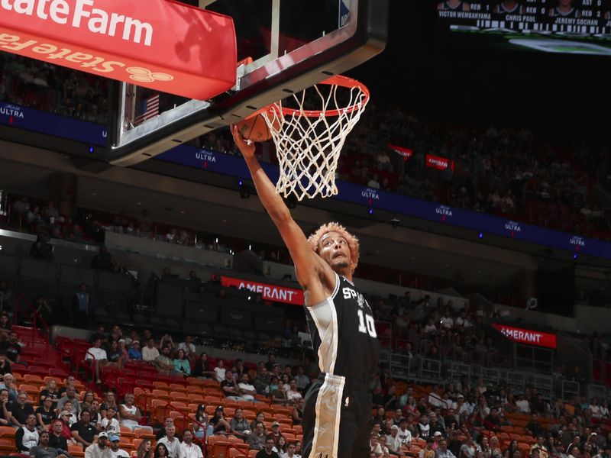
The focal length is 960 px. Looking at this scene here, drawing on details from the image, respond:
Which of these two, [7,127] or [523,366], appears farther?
[523,366]

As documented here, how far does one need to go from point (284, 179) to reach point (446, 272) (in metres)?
23.2

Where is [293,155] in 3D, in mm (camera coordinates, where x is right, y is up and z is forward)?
(-67, 418, 5426)

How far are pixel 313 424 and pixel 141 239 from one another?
57.4 ft

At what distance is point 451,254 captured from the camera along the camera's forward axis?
2666 cm

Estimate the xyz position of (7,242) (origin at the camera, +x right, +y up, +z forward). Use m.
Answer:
(-5.84, -0.26, 18.70)

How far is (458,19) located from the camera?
2083cm

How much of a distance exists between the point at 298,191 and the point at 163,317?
3560mm

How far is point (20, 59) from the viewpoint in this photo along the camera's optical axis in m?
19.0

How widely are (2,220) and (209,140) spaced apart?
4.73 meters

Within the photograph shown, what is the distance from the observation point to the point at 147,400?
13.5 m

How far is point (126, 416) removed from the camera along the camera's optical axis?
12.6m

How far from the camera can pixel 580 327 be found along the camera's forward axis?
27281 mm

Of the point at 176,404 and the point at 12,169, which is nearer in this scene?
the point at 176,404

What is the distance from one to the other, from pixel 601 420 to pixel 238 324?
797 cm

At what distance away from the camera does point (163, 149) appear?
5250 mm

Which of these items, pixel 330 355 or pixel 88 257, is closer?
pixel 330 355

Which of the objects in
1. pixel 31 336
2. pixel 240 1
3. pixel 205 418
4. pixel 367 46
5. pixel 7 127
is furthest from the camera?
pixel 7 127

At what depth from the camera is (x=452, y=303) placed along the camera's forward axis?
82.1ft

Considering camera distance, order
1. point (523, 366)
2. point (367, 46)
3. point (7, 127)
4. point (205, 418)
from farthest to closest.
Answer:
point (523, 366), point (7, 127), point (205, 418), point (367, 46)

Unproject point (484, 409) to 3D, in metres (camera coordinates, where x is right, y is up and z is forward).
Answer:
(3.40, -3.43, 18.12)

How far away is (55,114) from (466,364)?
10.2 meters

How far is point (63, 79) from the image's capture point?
64.7 ft
